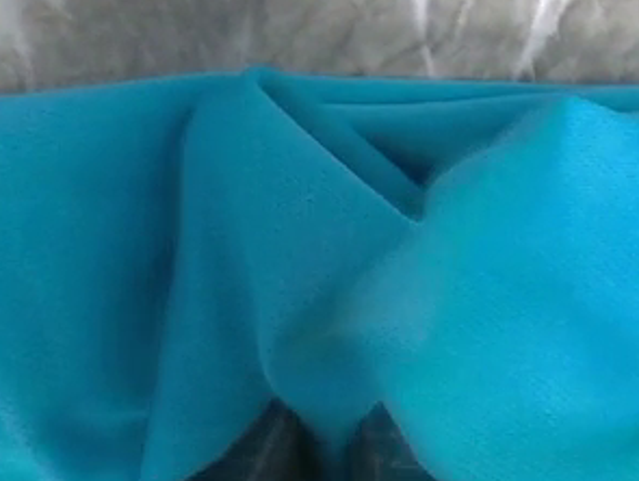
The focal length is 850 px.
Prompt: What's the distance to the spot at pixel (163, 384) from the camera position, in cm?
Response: 15.0 cm

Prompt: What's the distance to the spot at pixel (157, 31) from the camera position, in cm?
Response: 15.4 cm

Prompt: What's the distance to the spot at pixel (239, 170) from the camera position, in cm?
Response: 14.6 cm

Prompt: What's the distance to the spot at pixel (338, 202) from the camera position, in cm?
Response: 14.6 cm

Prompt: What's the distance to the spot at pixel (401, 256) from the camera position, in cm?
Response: 14.9 cm

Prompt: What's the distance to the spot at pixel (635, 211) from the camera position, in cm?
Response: 17.8 cm

